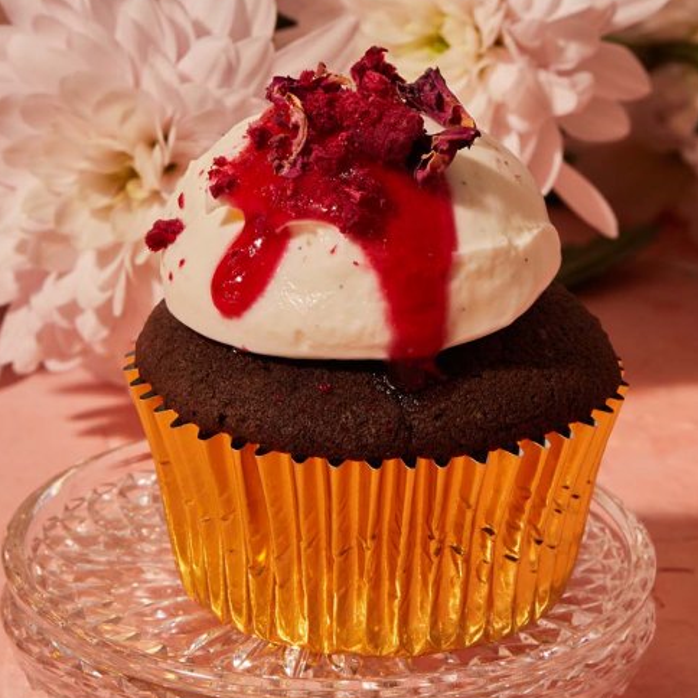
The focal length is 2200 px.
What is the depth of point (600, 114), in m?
0.409
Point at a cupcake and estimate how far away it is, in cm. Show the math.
Pixel: (369, 377)
Edges: (330, 74), (404, 654)
Apparent size = sqrt((404 - 330)^2 + (654 - 74)^2) = 585 px
Real size ≈ 8.1 cm
Distance = focal length * real size / apparent size = 2200 * 8.1 / 585 = 30.5 cm
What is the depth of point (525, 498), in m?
0.312
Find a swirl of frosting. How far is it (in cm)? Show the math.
Pixel: (346, 276)
Edges: (165, 281), (557, 247)
Apparent size = sqrt((557 - 165)^2 + (281 - 247)^2) = 393 px
Real size ≈ 5.4 cm
Distance = focal length * real size / apparent size = 2200 * 5.4 / 393 = 30.2 cm
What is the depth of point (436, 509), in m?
0.305
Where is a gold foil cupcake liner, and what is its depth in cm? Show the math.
Pixel: (372, 535)
Edges: (169, 527), (580, 540)
Apparent size = sqrt((580 - 169)^2 + (540 - 527)^2) = 411 px
Real size ≈ 5.9 cm
Distance = focal length * real size / apparent size = 2200 * 5.9 / 411 = 31.6 cm
